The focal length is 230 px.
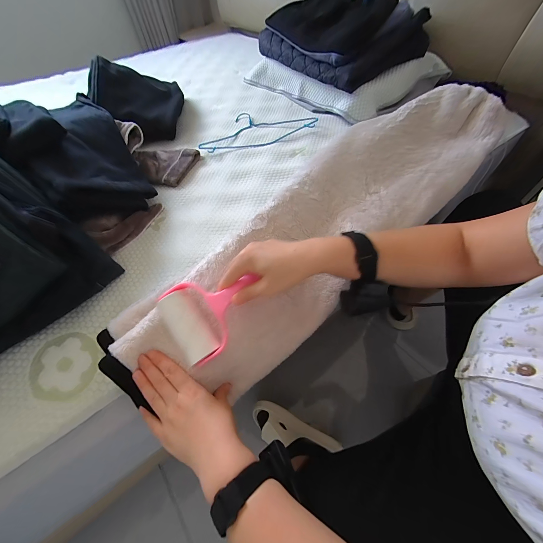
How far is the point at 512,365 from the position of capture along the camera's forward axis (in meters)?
0.208

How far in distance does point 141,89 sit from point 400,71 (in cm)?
84.9

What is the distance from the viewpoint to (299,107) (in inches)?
33.96

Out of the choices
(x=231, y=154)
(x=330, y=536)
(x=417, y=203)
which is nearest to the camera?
(x=330, y=536)

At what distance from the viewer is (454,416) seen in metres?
0.424

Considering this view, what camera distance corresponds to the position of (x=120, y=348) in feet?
1.024

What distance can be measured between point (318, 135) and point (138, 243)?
0.605 meters

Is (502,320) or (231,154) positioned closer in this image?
(502,320)

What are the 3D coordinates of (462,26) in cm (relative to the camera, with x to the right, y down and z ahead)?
(54.1, -69.2, 66.3)

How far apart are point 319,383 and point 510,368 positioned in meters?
1.211

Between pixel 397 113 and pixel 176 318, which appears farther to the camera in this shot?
pixel 397 113

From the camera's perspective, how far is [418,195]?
46.1 cm

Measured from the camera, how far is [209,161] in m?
0.704

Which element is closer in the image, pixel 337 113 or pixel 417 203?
pixel 417 203

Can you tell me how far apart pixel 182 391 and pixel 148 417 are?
60 millimetres

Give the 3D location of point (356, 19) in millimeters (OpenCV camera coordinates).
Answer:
(250, -739, 687)

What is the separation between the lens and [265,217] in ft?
1.330

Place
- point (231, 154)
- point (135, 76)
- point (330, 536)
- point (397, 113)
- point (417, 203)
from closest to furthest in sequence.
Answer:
1. point (330, 536)
2. point (417, 203)
3. point (397, 113)
4. point (231, 154)
5. point (135, 76)

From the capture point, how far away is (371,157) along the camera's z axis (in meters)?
0.489

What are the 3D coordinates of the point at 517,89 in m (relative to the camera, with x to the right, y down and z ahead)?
(0.685, -0.507, 0.652)

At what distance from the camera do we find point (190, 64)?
4.024ft

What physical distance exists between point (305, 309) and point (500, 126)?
0.594 meters

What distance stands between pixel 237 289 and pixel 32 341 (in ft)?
1.168
